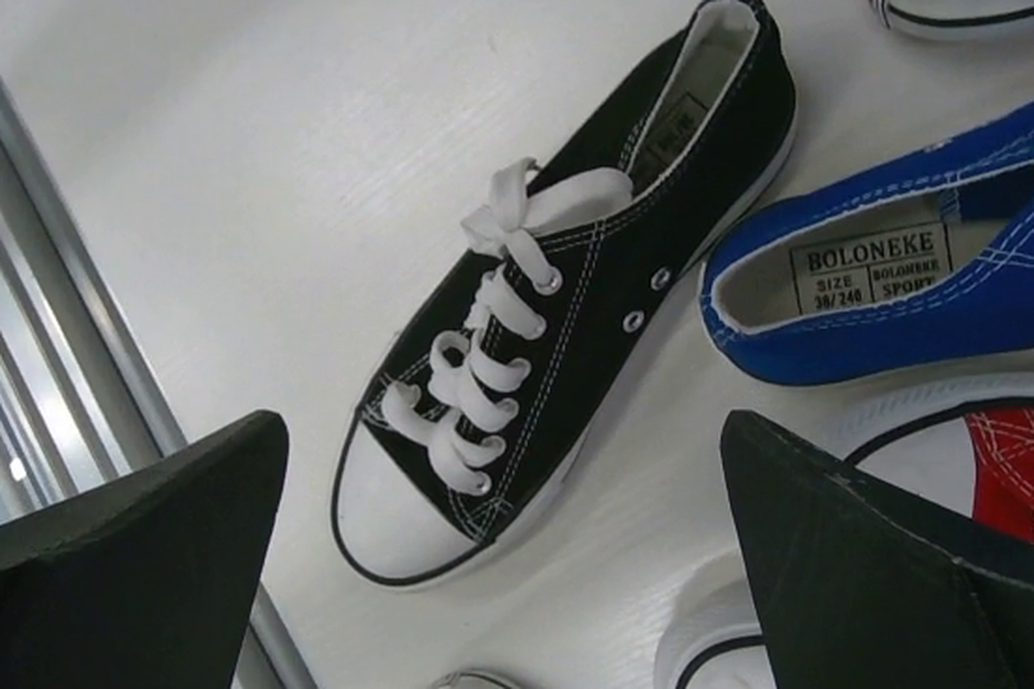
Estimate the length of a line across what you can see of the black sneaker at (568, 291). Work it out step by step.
True size ~ 7.3 cm
Endpoints: (464, 220), (637, 338)
Apparent size = sqrt((637 - 464)**2 + (338 - 220)**2) = 209 px
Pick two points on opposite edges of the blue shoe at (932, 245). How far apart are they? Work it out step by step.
True size ~ 6.4 cm
Endpoints: (898, 159), (977, 354)
Apparent size = sqrt((977 - 898)**2 + (354 - 159)**2) = 210 px
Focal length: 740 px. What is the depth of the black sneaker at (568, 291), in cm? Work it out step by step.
Distance from the camera = focal length * true size / apparent size = 740 * 7.3 / 209 = 25.8 cm
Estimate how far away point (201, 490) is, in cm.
10.8
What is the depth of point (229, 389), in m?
0.361
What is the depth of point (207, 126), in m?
0.363
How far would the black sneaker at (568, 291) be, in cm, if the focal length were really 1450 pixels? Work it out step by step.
Distance from the camera = focal length * true size / apparent size = 1450 * 7.3 / 209 = 50.6 cm
